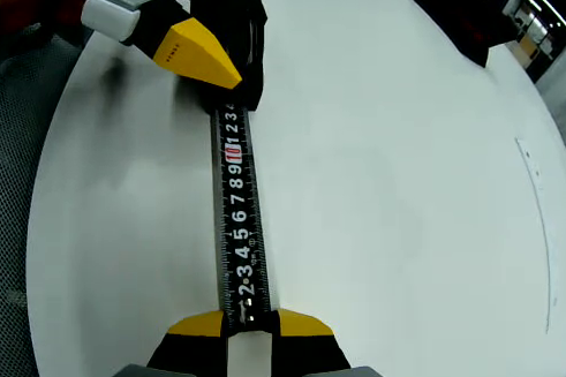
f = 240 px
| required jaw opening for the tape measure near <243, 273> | 0.023 m |
